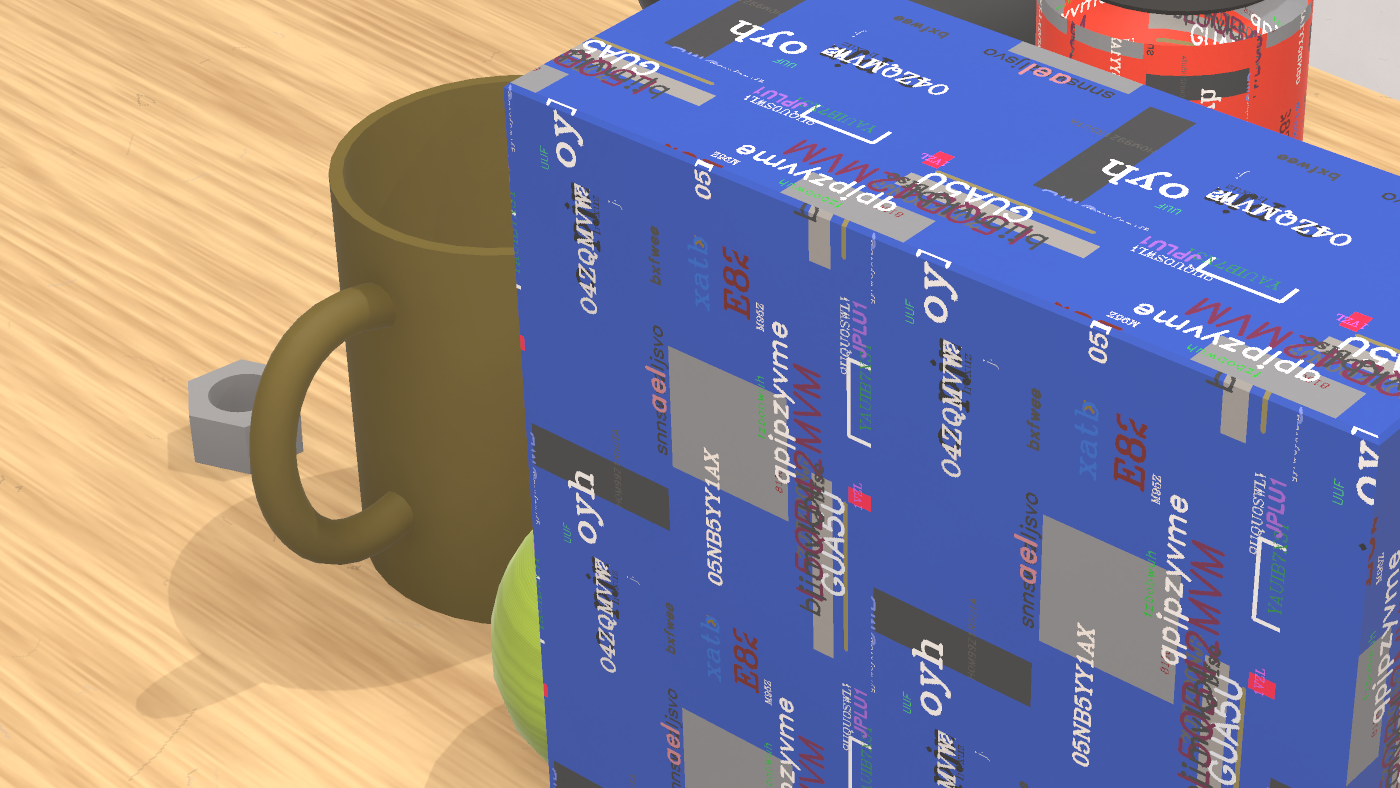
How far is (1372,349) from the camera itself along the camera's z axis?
18.73 inches

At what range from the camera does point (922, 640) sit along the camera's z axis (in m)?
0.538

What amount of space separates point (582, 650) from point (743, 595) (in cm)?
4.7

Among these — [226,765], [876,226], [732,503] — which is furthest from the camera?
[226,765]

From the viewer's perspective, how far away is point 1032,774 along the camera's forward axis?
535mm

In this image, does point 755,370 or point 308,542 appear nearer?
point 755,370

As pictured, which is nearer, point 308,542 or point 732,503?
point 732,503

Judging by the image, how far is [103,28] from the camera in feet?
3.314

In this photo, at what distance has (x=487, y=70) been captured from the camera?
98.2 cm

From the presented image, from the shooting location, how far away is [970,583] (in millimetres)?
525

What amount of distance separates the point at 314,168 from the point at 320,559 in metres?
0.217

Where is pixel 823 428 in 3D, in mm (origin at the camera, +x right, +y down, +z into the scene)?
(19, 5, 531)

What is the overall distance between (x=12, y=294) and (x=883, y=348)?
427 millimetres

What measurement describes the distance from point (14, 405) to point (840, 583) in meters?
0.356

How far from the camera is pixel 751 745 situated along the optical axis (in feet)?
1.901

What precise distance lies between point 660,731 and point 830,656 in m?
0.051

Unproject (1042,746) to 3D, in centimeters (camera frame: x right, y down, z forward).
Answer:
(5.2, 5.4, 53.0)

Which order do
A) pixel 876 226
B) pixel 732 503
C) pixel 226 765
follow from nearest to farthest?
pixel 876 226 < pixel 732 503 < pixel 226 765

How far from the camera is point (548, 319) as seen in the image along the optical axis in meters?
0.565

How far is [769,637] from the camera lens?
56.3 cm

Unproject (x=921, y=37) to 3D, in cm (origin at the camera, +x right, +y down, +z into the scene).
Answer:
(3.5, -5.7, 55.5)

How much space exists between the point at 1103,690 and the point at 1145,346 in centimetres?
6.2

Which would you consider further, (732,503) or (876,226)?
(732,503)
